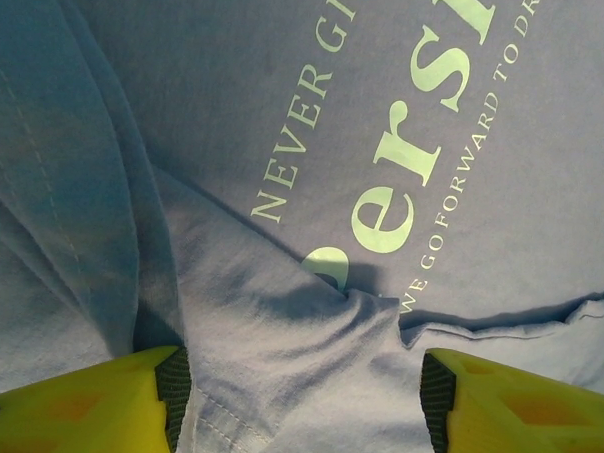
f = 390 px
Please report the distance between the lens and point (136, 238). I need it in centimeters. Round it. 9 cm.
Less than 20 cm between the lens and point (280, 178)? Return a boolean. True
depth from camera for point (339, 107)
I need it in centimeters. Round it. 13 cm.
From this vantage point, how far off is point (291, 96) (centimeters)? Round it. 12 cm.
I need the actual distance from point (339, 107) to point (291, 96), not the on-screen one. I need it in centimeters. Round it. 2 cm.
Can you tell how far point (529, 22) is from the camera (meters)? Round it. 0.16 m.
